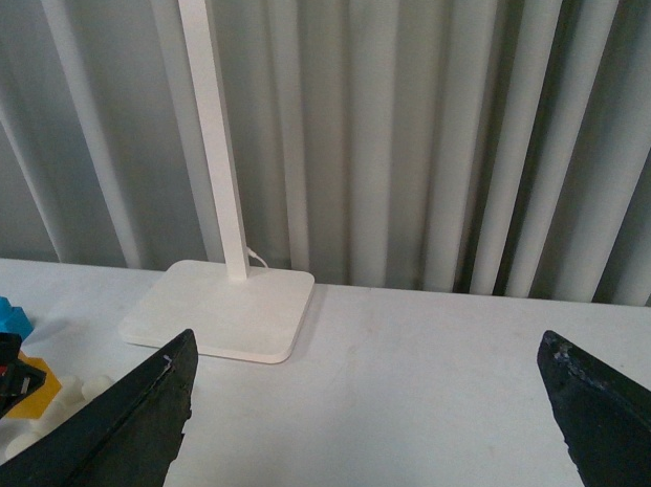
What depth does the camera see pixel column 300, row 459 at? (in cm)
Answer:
36.2
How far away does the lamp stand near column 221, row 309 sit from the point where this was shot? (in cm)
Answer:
52.1
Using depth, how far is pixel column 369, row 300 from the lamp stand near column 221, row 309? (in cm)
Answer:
19.5
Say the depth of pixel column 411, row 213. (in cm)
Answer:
58.3
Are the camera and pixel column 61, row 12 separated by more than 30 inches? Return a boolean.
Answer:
false
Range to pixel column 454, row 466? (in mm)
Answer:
353
